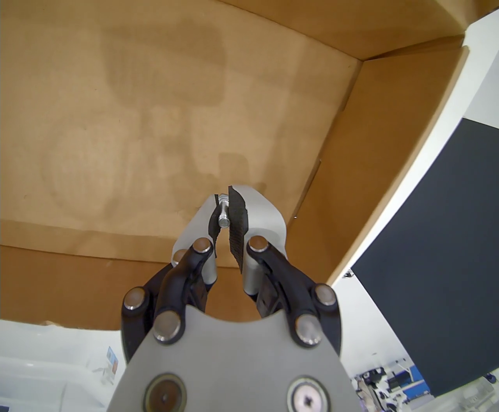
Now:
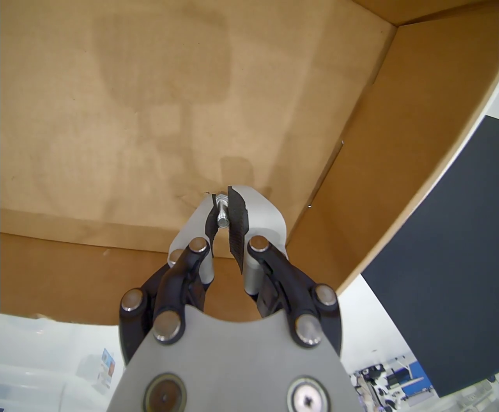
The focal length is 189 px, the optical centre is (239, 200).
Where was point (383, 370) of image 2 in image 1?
[383, 373]
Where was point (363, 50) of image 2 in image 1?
[336, 79]
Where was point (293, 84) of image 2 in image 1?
[276, 109]
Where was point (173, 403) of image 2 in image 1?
on the gripper
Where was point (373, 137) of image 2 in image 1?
[346, 153]
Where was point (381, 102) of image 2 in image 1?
[352, 123]
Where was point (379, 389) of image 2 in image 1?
[380, 393]
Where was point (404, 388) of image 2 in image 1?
[405, 391]
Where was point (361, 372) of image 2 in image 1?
[362, 376]
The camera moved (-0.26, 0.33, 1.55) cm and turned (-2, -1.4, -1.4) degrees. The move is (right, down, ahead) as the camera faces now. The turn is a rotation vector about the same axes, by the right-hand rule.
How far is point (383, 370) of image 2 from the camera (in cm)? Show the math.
Match in image 1: (383, 373)
Lens distortion: too large to triangulate
Estimated depth ≈ 340.3 cm
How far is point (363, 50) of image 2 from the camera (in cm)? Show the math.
Match in image 1: (336, 79)
Lens distortion: too large to triangulate
Estimated depth ≈ 10.2 cm
